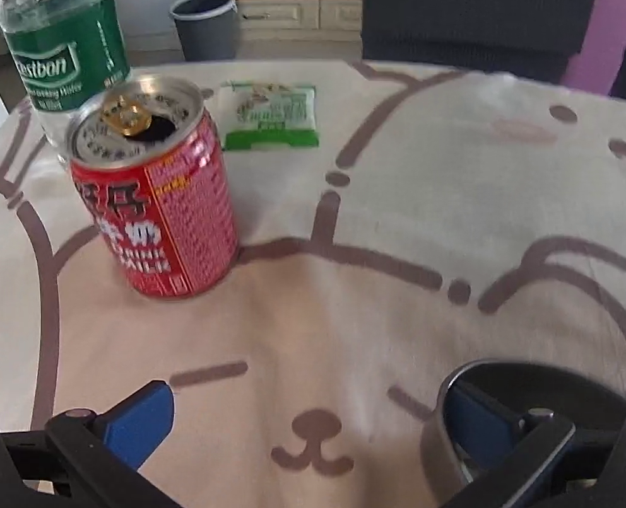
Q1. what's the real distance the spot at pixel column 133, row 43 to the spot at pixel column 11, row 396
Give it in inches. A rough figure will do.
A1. Estimated: 80 in.

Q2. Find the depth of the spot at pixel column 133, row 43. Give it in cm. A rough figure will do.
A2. 183 cm, roughly.

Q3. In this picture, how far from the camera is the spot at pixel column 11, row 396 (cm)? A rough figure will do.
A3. About 19 cm from the camera.

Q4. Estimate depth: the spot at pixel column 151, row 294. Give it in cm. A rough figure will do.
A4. The spot at pixel column 151, row 294 sits about 22 cm away.

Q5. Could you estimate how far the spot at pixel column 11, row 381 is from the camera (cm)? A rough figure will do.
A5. Roughly 19 cm.

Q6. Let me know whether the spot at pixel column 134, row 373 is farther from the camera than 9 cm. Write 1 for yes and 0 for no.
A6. 1

